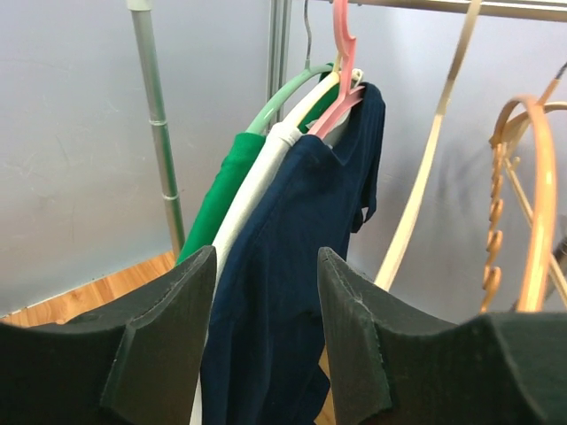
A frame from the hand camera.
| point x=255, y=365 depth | 10 inches |
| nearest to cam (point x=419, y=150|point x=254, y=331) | point x=254, y=331 |
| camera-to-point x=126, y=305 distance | 3 inches |
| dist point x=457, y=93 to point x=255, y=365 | 19 inches |
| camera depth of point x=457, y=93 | 20 inches |
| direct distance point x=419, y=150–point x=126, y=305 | 23 inches |
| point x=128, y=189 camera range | 28 inches |
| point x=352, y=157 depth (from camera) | 14 inches |
